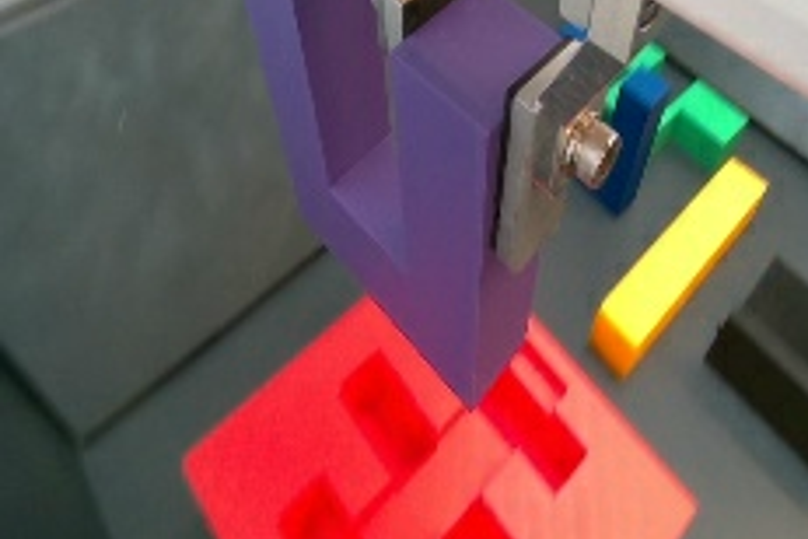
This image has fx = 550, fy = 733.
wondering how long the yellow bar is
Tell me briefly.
Looks like 0.201 m.
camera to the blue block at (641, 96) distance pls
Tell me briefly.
About 0.441 m.
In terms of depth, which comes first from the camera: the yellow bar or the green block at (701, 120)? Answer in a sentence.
It's the yellow bar.
